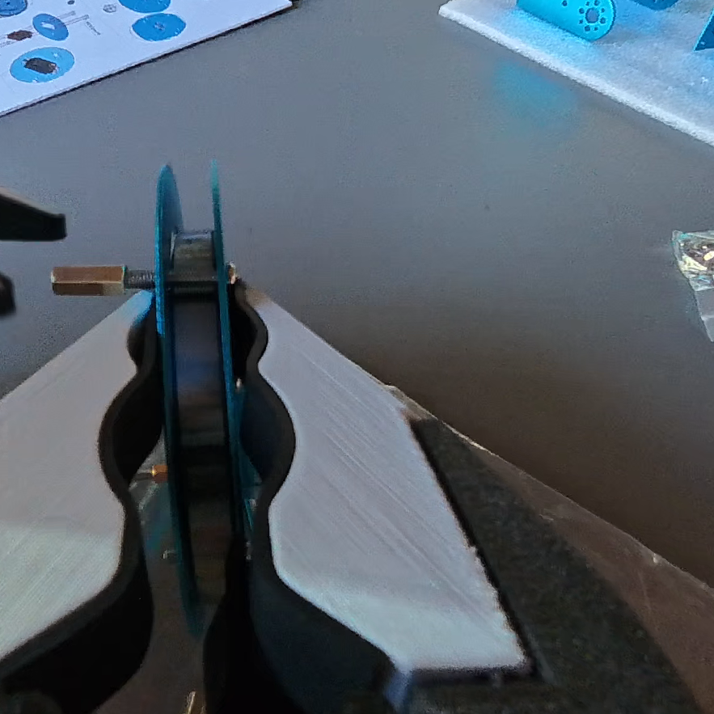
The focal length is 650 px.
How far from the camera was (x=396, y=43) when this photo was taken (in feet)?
1.350

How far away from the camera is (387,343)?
267mm

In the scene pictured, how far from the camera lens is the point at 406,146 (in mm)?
347

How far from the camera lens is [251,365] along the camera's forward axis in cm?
10.6

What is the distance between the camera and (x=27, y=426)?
85 mm

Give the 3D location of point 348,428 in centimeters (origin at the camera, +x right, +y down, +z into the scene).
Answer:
(-0.2, 1.0, 9.6)

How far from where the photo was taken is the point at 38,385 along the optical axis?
0.093 metres

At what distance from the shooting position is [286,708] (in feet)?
0.595

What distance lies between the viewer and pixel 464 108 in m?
0.371

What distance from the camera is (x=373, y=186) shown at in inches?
12.84
